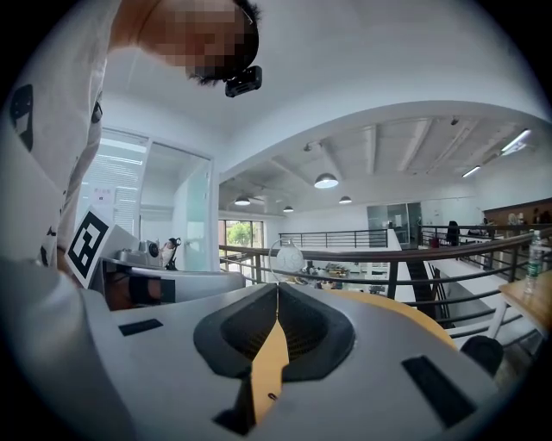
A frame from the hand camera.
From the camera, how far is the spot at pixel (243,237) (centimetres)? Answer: 574.3 cm
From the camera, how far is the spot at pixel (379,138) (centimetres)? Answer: 276.4 cm
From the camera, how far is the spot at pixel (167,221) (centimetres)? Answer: 220.3 cm
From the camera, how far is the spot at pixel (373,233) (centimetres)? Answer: 499.1 cm
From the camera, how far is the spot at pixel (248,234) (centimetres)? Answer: 596.6 cm
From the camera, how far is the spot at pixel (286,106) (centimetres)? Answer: 132.8 cm
